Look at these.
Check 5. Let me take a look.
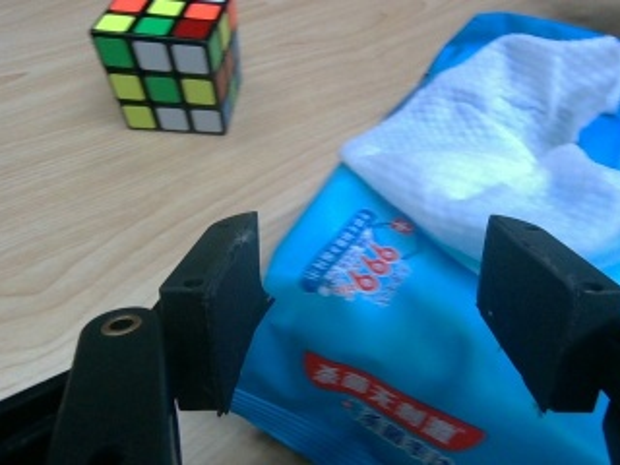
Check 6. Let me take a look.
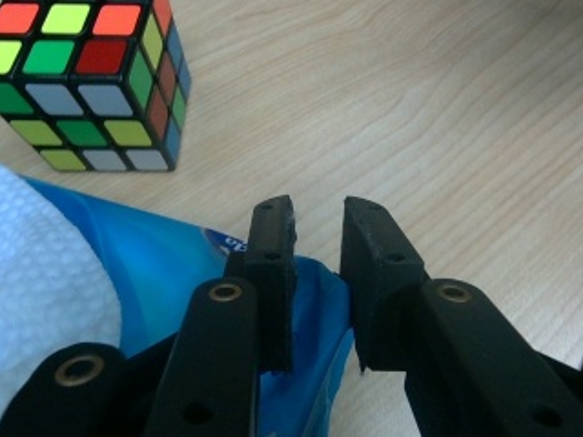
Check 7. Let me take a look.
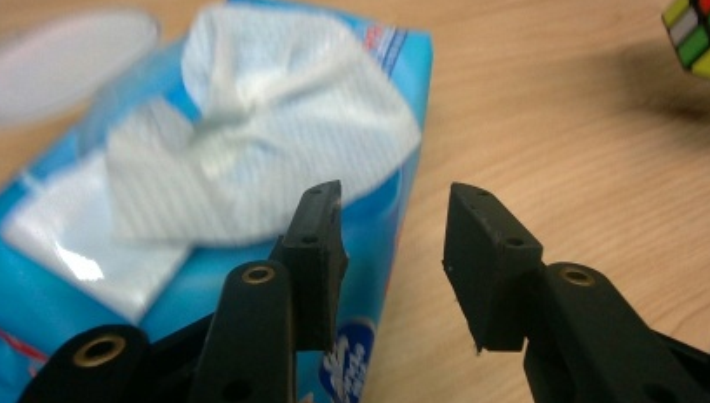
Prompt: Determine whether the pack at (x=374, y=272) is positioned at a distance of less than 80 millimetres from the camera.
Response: no

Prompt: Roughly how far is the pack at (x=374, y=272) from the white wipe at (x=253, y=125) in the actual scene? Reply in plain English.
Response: The white wipe at (x=253, y=125) lies at a distance from the pack at (x=374, y=272) of about 70 millimetres.

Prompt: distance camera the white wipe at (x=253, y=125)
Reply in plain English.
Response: The white wipe at (x=253, y=125) appears at a camera distance of 141 millimetres.

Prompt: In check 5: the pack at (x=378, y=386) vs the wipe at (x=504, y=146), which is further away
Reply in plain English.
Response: Between the wipe at (x=504, y=146) and the pack at (x=378, y=386), the one that lies farther from the camera is the wipe.

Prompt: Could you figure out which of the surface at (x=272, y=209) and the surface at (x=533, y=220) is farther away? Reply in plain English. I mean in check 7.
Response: Checking the surface at (x=272, y=209) against the surface at (x=533, y=220), the farther from the camera turns out to be the surface at (x=533, y=220).

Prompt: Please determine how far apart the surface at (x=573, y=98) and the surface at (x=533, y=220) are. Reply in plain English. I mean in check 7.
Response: The distance separating the surface at (x=573, y=98) and the surface at (x=533, y=220) is roughly 113 millimetres.

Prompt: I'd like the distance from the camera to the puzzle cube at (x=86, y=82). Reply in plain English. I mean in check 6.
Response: The scene depth at the puzzle cube at (x=86, y=82) is 126 millimetres.

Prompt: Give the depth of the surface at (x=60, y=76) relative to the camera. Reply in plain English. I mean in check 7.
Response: The camera is separated from the surface at (x=60, y=76) by 263 millimetres.

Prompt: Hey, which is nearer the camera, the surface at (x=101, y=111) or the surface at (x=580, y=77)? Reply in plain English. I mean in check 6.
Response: Checking the surface at (x=101, y=111) against the surface at (x=580, y=77), the one with less depth is the surface at (x=101, y=111).

